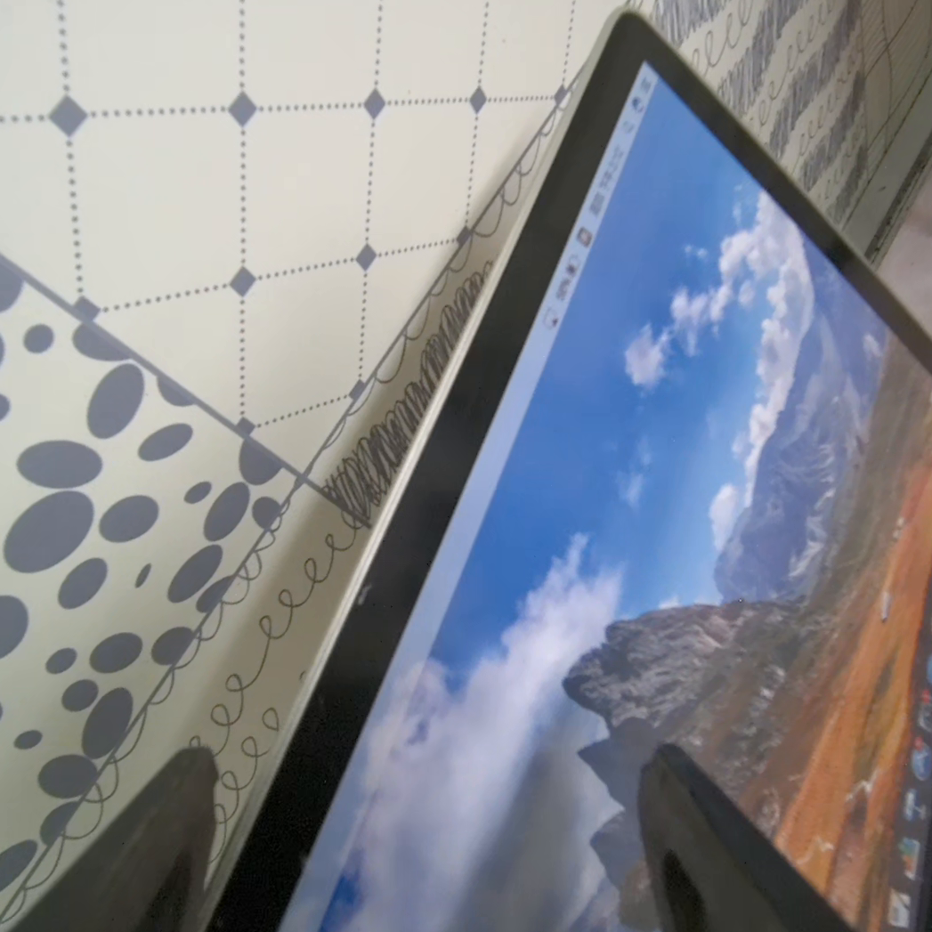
**Do I correct left or right to get aligned with the laptop lid?**
Going by the photo, right.

**Range to the laptop lid?**
Roughly 0.142 m from the viewpoint.

